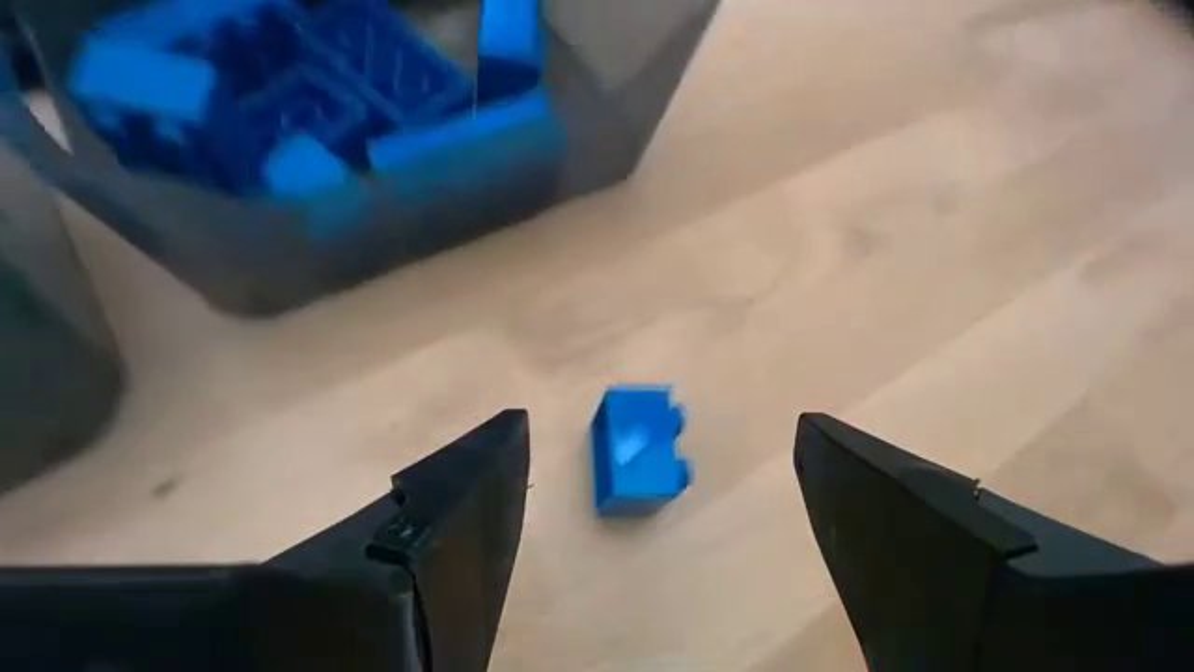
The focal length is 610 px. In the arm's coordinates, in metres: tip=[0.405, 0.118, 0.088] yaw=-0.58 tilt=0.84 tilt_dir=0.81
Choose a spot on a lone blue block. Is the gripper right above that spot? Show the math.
Lone blue block: at (637, 448)
Spot straight below the gripper: (575, 533)
Gap right in the picture ~ 0.013 m
Gap up in the picture ~ 0.019 m
Picture right, in the arm's axes = (cos(yaw), sin(yaw)) = (cos(-0.58), sin(-0.58)) = (0.836, -0.548)
Picture up, in the arm's axes = (-sin(yaw), cos(yaw)) = (0.548, 0.836)
Move = gap right * picture right + gap up * picture up = 0.013 * (0.836, -0.548) + 0.019 * (0.548, 0.836) = (0.021, 0.009) m
New position = tip + move = (0.405, 0.118) + (0.021, 0.009) = (0.426, 0.127) m
Length of the move = sqrt(0.021**2 + 0.009**2) = 0.023 m
Lined up (within 0.02 m)? 0.023 >= 0.02, so no
